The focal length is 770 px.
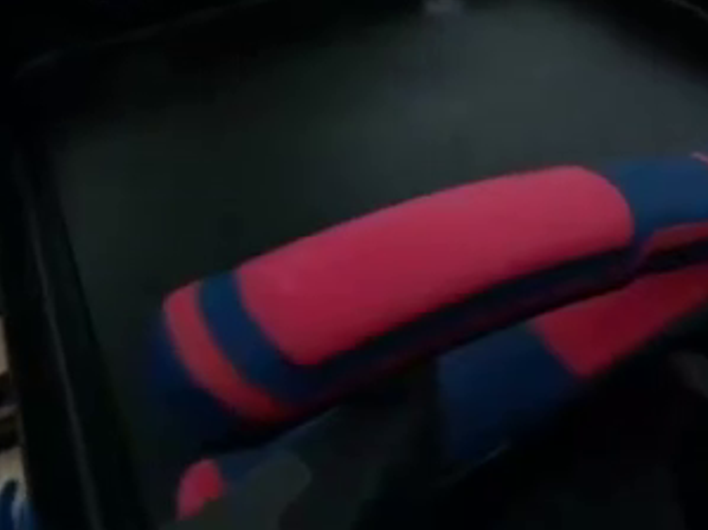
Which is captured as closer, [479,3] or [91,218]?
[91,218]

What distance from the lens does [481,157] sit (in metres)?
0.227

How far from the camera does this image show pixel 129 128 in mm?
260

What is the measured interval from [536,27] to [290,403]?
232mm

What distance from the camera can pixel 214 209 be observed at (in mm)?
224

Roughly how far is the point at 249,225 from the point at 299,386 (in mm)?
132

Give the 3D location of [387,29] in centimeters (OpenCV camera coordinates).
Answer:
(1.3, -8.9, 29.1)

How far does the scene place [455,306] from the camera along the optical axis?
3.67 inches

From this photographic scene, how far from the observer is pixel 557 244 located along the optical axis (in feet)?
0.331

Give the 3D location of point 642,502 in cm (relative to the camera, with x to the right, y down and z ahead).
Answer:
(5.1, 4.2, 13.0)

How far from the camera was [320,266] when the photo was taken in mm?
92

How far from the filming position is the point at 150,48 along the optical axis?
11.85 inches

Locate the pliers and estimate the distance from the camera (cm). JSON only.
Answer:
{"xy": [470, 282], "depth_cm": 9.4}

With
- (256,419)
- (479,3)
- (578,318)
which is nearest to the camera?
(256,419)

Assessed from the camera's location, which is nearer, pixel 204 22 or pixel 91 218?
pixel 91 218

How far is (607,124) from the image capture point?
0.231 m

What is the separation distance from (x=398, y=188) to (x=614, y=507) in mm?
115

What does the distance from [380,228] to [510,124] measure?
0.155 metres
